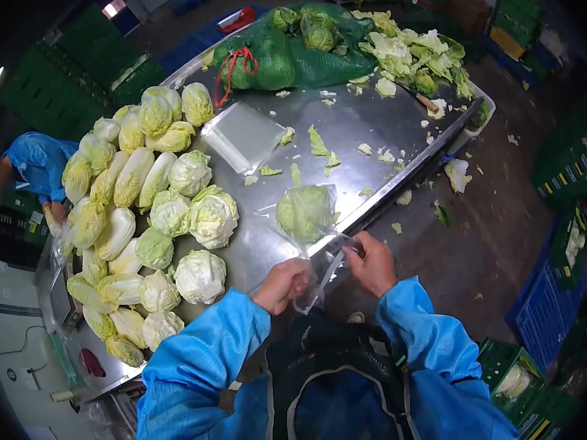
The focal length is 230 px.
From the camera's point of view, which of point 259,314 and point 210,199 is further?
point 210,199

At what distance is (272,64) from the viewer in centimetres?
58.4

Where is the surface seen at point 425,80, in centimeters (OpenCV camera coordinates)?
(48.8, -51.8, 60.8)

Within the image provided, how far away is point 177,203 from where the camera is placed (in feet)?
1.819

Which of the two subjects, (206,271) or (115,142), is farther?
(115,142)

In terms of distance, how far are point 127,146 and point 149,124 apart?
11.9 centimetres

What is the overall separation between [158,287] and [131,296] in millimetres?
127

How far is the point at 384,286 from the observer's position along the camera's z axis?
0.321 meters

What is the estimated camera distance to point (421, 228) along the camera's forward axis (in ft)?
4.008

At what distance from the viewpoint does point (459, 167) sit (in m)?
1.197

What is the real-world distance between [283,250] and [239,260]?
0.411 feet

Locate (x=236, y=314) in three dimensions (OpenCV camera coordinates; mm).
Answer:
(-89, 149, 323)

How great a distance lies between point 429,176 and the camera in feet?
4.052

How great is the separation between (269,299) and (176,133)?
2.015 ft

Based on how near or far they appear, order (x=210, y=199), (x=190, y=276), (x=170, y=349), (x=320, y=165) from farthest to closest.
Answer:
(x=320, y=165) > (x=210, y=199) > (x=190, y=276) > (x=170, y=349)

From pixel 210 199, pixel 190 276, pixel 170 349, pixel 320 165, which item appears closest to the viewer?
pixel 170 349

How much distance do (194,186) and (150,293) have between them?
0.322m

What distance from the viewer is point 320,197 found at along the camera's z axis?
0.480 m

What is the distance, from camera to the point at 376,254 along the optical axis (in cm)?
33.4

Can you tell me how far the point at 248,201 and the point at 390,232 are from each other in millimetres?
943

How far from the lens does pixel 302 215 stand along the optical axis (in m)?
0.456

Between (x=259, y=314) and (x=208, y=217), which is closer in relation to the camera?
(x=259, y=314)

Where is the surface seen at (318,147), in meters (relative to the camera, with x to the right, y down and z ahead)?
(0.071, -0.205, 0.615)
